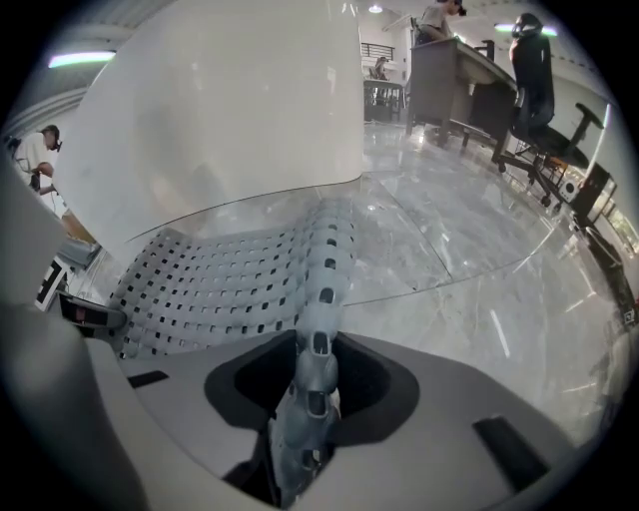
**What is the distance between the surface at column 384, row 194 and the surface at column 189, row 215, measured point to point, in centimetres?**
59.0 cm.

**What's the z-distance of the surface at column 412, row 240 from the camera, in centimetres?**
23.7 cm.

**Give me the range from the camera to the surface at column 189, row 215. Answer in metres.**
0.404 m.

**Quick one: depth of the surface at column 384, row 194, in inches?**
13.3 in.

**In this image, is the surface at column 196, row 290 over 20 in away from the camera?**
No.

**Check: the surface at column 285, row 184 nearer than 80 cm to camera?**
Yes.

